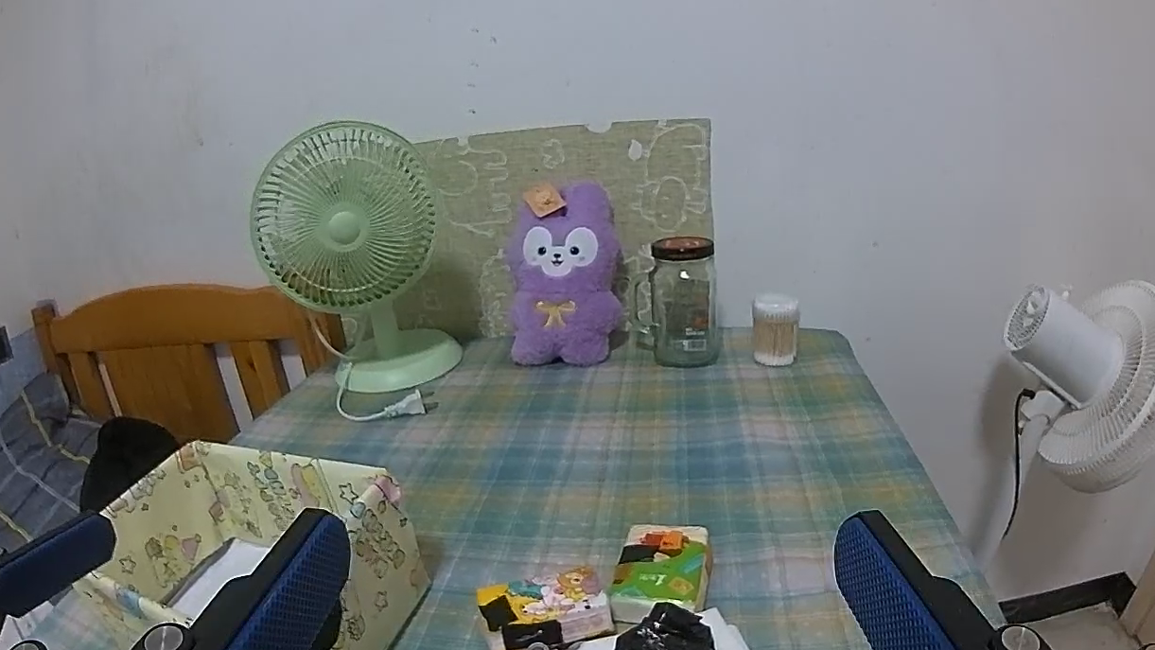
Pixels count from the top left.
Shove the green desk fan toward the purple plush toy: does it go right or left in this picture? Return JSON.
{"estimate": "right"}
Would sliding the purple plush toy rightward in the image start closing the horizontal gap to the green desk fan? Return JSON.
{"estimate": "no"}
